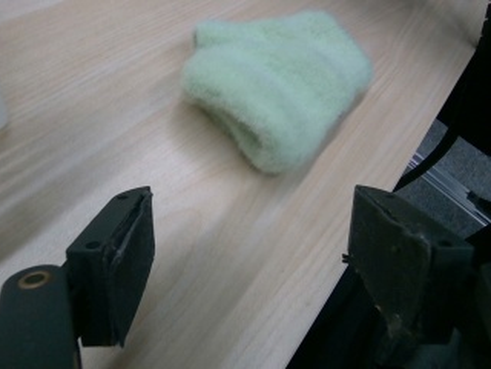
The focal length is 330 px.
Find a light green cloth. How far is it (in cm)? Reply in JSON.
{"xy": [278, 73], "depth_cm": 15.1}
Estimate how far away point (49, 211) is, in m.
0.12
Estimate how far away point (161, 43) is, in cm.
17.5
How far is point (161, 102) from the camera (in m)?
0.16
